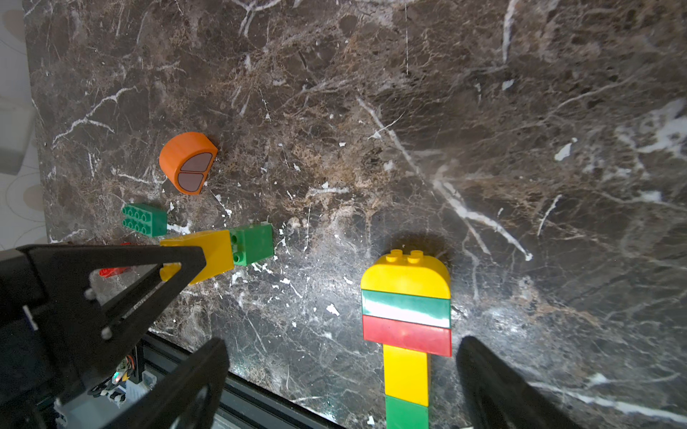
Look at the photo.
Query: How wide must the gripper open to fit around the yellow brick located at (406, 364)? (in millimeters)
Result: 32
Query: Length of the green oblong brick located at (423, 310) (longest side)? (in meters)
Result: 0.062
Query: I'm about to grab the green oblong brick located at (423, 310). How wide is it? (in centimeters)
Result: 1.8
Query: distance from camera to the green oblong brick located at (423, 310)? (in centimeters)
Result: 16.8
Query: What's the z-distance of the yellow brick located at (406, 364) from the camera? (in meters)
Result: 0.177
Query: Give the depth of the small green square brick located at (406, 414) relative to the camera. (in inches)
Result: 7.1
